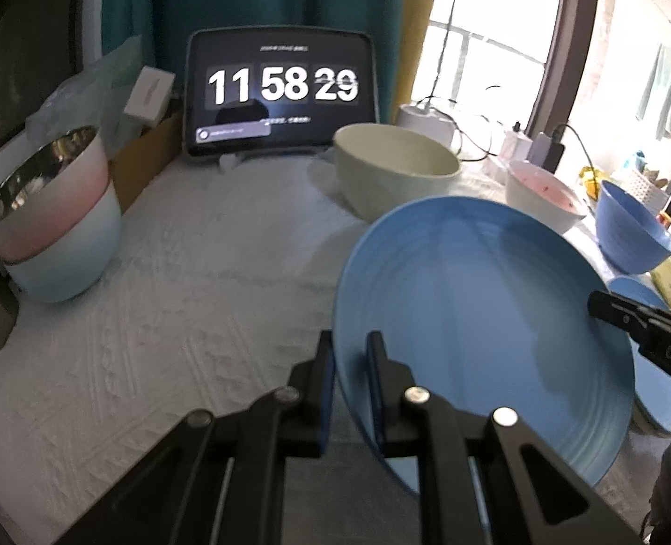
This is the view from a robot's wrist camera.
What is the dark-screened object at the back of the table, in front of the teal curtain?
A screen showing the time
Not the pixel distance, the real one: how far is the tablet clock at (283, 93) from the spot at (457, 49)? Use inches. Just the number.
72
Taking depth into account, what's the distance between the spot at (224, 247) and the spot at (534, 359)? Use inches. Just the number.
9
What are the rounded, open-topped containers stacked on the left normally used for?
Holding or mixing food
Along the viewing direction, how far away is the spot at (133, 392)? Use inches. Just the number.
5
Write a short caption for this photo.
Robot gripper at a blue plate on a cloth-covered table
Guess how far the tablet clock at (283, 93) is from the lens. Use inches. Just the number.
12
